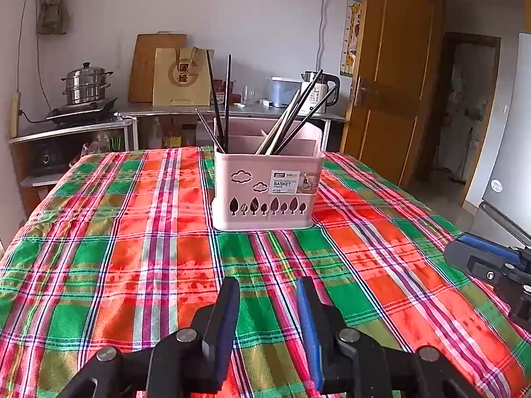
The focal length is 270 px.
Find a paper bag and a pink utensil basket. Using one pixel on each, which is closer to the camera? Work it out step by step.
Paper bag: at (182, 78), depth ~ 120.7 cm
Pink utensil basket: at (262, 192), depth ~ 35.4 cm
Depths: 35.4 < 120.7
Closer: pink utensil basket
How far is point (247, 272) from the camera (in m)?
0.296
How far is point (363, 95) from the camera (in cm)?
136.9
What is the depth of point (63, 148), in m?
1.079
